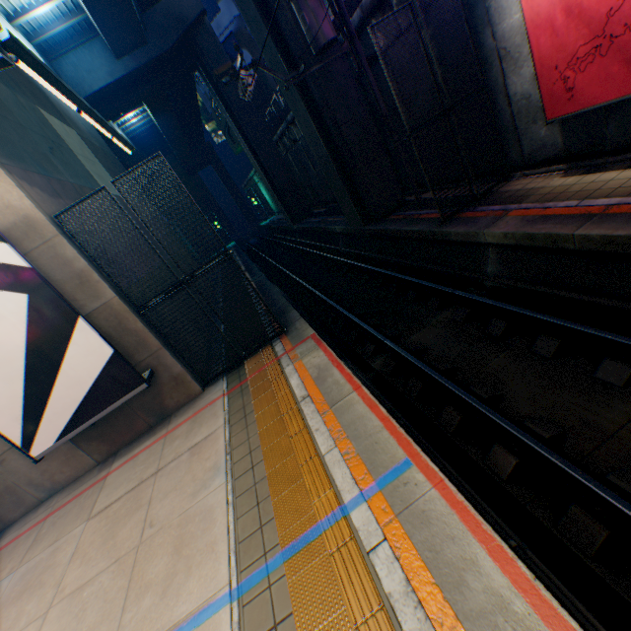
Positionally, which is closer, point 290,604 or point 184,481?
point 290,604

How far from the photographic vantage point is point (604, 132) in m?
6.59

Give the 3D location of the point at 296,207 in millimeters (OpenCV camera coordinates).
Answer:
(-1516, -8512, 24875)

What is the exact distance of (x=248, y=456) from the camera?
505 centimetres

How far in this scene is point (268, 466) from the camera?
4.62 m

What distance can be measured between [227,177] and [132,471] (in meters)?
60.0

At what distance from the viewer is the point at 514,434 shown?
13.5 ft

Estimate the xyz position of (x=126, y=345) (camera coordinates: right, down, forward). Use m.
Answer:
(-4.28, 0.68, 7.15)

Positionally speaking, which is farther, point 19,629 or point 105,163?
point 105,163

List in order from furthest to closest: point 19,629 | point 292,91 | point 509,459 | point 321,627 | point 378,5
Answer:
point 292,91 → point 378,5 → point 19,629 → point 509,459 → point 321,627

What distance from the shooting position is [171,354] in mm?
7480

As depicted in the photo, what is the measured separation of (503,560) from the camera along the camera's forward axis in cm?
247

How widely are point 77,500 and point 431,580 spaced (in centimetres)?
756

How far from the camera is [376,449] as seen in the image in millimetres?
3932

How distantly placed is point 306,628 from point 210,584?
139 centimetres

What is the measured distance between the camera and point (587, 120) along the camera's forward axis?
6734mm

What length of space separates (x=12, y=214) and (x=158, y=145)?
1754 inches

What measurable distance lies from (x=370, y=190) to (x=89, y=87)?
19.3 m

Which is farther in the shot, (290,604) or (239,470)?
(239,470)

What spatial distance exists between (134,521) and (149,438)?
8.09ft

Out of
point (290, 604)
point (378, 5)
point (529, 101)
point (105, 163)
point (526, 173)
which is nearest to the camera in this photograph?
point (290, 604)

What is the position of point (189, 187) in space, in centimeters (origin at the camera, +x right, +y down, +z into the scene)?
(-2012, -2044, 5050)

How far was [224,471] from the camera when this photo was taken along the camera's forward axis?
16.5 feet
